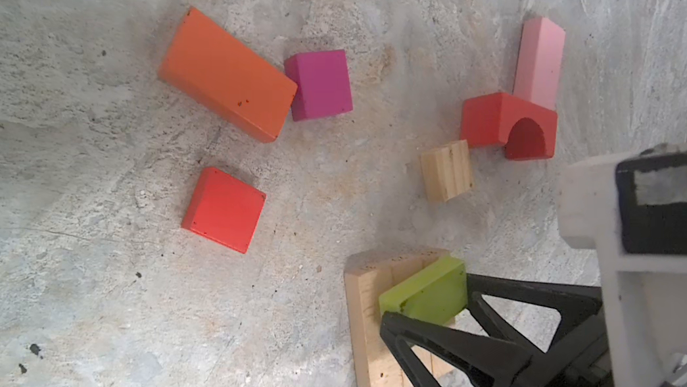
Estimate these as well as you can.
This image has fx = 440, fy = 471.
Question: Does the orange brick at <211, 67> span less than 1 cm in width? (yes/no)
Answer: no

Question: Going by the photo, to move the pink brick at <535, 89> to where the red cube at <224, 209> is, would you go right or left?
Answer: left

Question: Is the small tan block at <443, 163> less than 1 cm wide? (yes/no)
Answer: no

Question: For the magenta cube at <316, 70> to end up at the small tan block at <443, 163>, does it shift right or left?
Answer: right

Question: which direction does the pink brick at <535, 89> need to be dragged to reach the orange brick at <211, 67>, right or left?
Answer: left

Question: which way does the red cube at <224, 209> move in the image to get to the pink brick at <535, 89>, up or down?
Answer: up

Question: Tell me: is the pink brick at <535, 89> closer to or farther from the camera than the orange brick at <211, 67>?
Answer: farther

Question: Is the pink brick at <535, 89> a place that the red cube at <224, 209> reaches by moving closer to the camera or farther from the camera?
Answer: farther

